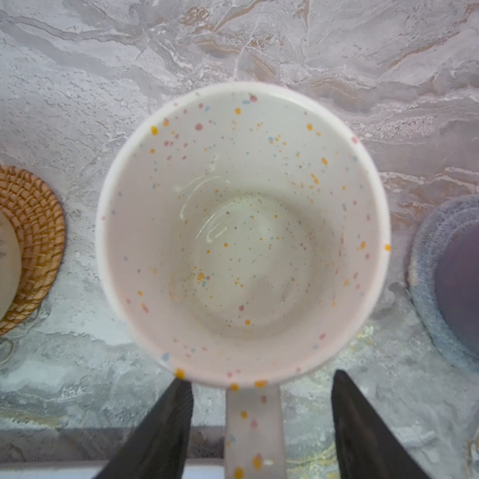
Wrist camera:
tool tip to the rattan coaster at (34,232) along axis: 9.3 centimetres
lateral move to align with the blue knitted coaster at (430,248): 11.2 centimetres to the right
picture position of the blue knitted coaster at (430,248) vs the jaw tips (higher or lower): higher
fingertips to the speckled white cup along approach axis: 9.2 centimetres
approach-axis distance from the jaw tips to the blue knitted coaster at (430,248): 9.2 centimetres
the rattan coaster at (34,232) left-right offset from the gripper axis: 14.7 centimetres to the left
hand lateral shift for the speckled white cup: 1.0 centimetres to the left
